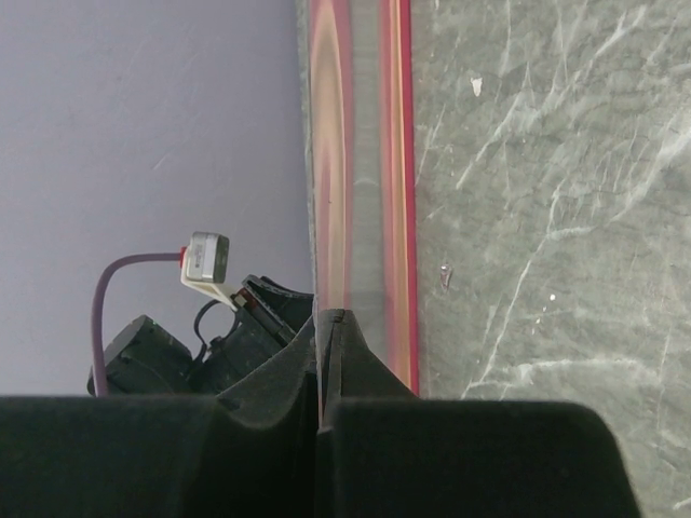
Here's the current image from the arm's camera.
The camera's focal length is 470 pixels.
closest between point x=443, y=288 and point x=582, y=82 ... point x=582, y=82
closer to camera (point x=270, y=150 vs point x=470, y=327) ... point x=470, y=327
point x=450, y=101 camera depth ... 313 mm
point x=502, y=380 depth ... 318 mm
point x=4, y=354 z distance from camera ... 561 mm
